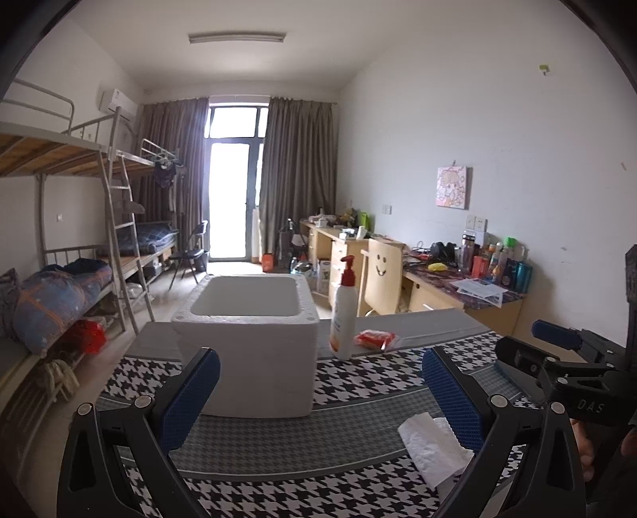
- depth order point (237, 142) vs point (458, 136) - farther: Point (237, 142).
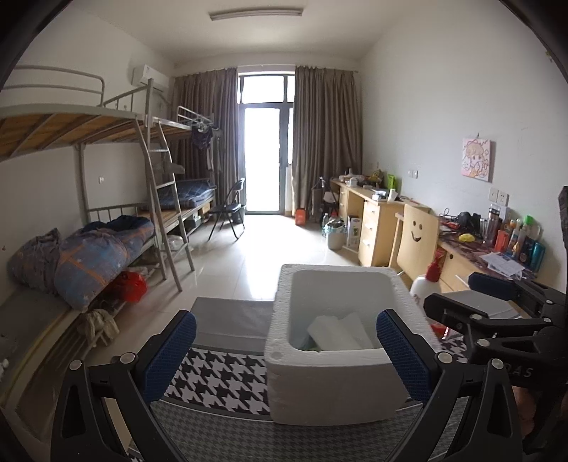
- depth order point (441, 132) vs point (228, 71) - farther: Point (228, 71).
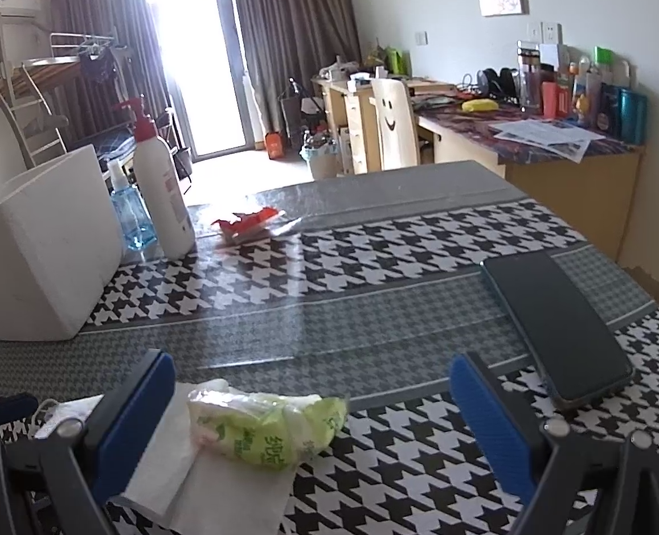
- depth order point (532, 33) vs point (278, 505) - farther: Point (532, 33).
